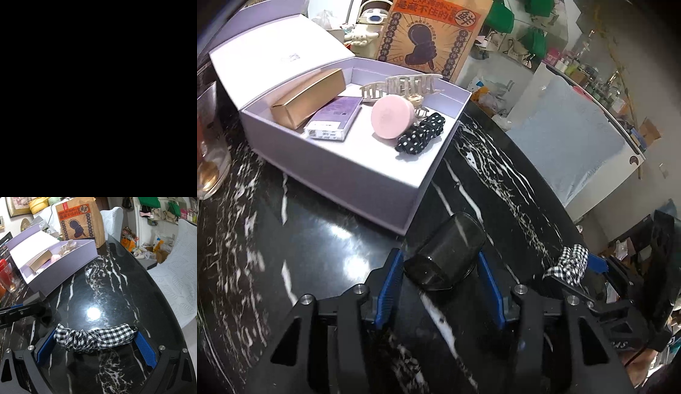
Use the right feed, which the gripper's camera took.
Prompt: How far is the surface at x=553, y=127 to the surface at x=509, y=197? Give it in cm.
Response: 65.0 centimeters

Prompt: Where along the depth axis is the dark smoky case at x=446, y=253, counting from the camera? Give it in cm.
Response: 10.1 centimeters

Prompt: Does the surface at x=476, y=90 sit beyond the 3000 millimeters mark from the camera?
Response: no

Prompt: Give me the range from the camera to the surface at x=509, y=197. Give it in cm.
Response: 21.9 centimeters

